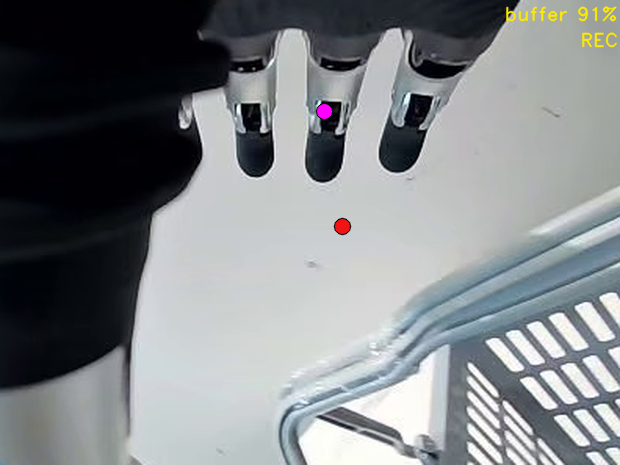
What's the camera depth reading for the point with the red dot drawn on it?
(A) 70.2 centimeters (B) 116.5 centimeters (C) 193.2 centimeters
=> (A) 70.2 centimeters
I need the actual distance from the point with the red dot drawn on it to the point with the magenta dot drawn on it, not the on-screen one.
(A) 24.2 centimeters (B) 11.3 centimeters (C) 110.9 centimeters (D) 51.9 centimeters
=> (D) 51.9 centimeters
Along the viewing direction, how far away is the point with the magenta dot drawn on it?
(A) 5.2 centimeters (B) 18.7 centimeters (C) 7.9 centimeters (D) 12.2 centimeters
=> (B) 18.7 centimeters
